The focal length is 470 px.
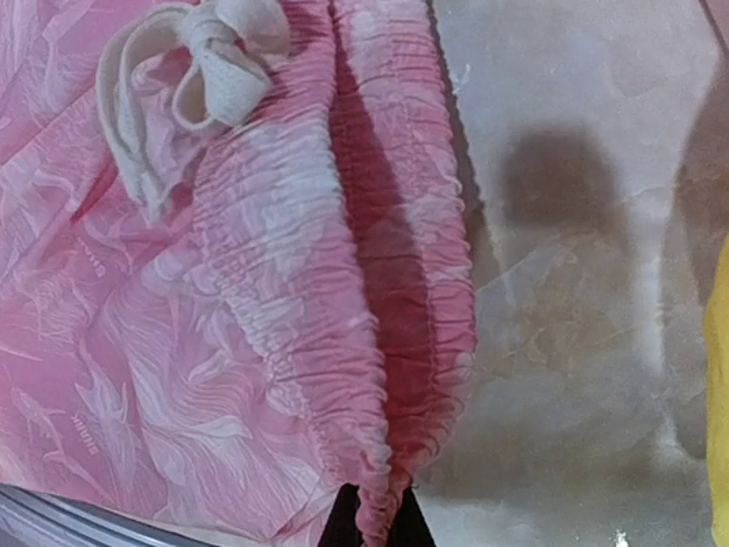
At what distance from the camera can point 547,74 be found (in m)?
0.13

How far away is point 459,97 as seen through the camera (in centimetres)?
14.1

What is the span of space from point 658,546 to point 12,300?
37.4 centimetres

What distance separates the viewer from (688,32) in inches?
4.49

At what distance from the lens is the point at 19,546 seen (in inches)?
14.99

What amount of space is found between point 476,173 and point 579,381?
89mm

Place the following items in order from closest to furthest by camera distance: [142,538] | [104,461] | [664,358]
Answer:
1. [664,358]
2. [104,461]
3. [142,538]

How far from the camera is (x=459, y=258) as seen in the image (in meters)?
0.14

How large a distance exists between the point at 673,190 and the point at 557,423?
101 millimetres

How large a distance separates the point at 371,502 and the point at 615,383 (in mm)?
125

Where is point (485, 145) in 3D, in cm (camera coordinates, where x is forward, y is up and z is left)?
(14.4, 4.2, -4.0)

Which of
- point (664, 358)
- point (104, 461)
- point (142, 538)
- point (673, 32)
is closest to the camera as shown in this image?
point (673, 32)

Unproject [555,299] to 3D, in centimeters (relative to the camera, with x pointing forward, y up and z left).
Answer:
(15.6, -0.9, -6.8)

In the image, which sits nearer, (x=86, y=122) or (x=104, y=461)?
(x=86, y=122)

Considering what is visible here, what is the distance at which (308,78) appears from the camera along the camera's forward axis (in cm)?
12.8

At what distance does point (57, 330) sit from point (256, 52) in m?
0.18

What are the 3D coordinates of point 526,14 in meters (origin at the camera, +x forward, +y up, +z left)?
(0.127, 0.083, -0.052)

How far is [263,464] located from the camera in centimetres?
19.0

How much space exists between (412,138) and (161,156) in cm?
8.5

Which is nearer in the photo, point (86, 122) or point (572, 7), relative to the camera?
point (572, 7)

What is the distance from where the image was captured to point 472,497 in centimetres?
19.3

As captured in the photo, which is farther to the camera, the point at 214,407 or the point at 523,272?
the point at 214,407

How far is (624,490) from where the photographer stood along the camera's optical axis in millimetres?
175
